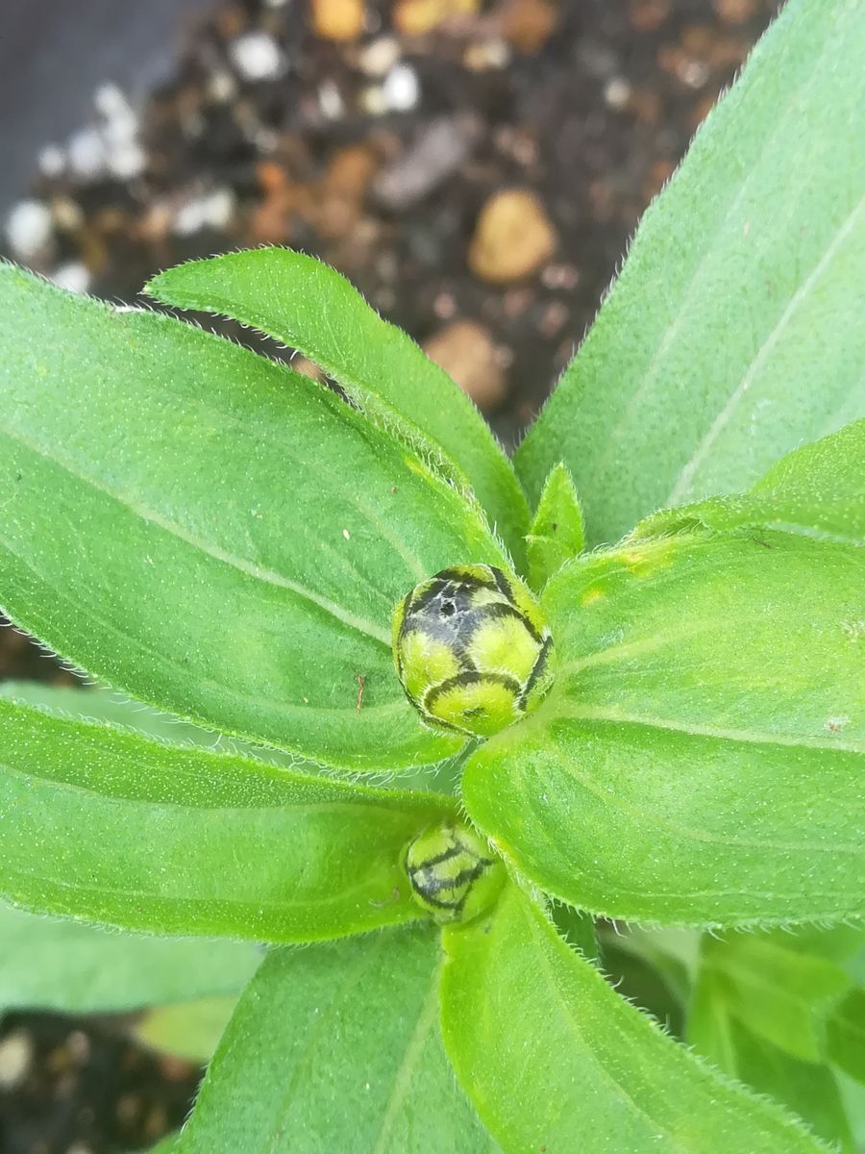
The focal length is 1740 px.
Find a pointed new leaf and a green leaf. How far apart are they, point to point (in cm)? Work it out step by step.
Pointed new leaf: pixel (354, 359), depth ≈ 11.2 cm
Green leaf: pixel (580, 1052), depth ≈ 10.4 cm
Difference across the image ≈ 4.5 cm
Depth difference = 11.2 − 10.4 = 0.8 cm
Total distance = √(difference across the image² + depth difference²) = √(4.5² + 0.8²) = 4.6 cm
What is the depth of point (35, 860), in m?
0.104
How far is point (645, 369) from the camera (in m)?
0.127
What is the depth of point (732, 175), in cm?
12.5
